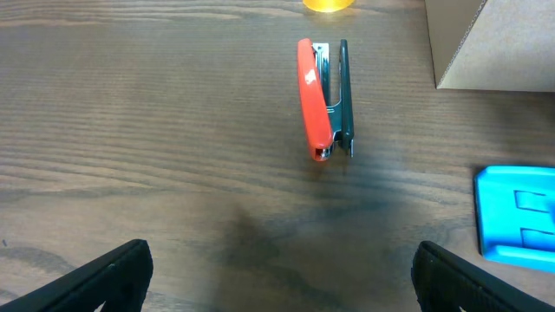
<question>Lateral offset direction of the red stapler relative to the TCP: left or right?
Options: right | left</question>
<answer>right</answer>
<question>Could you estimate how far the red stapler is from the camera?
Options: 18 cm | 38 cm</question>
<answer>18 cm</answer>
